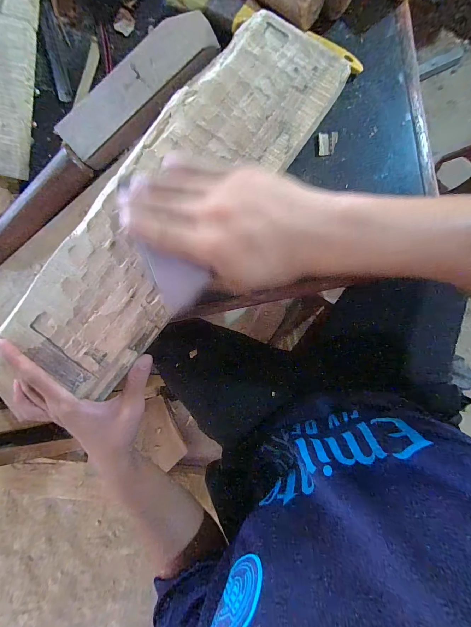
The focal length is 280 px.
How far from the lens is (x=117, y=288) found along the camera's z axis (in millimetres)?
252

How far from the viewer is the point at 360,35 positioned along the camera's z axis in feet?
0.809

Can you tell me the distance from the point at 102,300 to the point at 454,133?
120.2 cm

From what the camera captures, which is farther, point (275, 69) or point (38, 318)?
point (38, 318)

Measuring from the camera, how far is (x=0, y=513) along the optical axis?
1.097 metres

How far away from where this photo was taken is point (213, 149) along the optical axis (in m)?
0.231

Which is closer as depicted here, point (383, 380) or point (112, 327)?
point (112, 327)

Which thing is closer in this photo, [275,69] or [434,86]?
[275,69]

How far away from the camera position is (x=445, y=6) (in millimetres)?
808

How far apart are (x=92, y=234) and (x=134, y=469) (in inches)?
9.48

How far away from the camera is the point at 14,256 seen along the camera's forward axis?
0.277 meters

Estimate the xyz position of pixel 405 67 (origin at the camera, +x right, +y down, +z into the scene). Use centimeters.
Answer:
(15.1, -22.0, 24.7)

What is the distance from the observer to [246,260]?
191 mm

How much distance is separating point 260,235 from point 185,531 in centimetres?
35.5

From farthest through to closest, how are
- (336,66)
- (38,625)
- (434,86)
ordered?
1. (38,625)
2. (434,86)
3. (336,66)

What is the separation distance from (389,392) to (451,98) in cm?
100.6

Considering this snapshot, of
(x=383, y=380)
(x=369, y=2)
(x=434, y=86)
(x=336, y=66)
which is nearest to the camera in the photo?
(x=336, y=66)

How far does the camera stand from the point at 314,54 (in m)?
0.219

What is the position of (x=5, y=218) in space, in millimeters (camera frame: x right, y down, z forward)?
(-221, -92, 263)

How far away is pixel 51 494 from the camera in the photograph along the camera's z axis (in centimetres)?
107.9

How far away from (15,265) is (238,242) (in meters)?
0.244

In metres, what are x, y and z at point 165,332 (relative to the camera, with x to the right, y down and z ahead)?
(-0.131, 0.036, 0.522)

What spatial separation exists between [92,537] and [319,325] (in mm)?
1193
